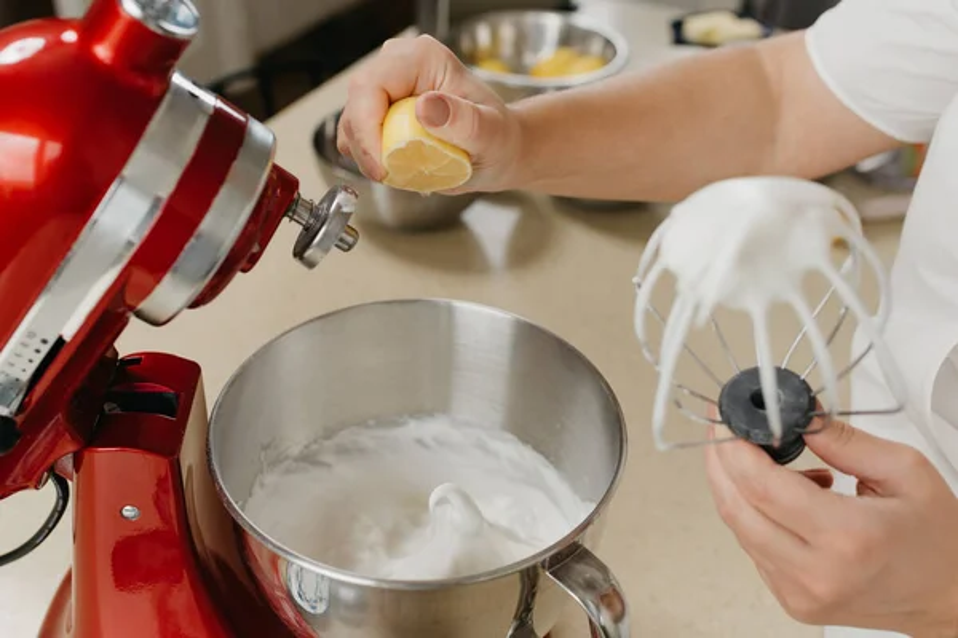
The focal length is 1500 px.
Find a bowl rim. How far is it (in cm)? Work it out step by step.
Position in the image: (420, 584)
Endpoints: (209, 472), (628, 453)
Size in the image = √((628 - 209)² + (472 - 453)²) = 419 px
True size ≈ 22.0 cm
Depth = focal length · true size / size in the image = 1500 · 22.0 / 419 = 78.8 cm
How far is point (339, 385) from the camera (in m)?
0.983
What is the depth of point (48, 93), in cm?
74.9
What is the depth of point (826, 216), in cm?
75.0
